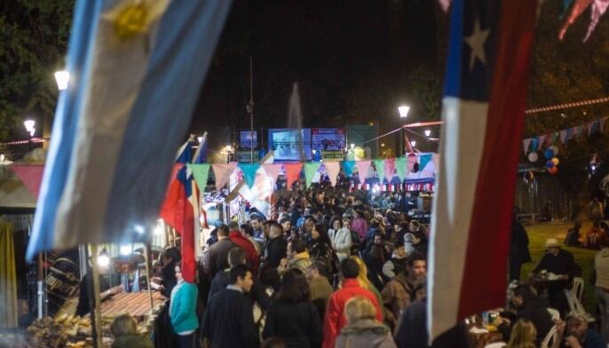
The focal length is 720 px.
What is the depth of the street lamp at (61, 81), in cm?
1289.1
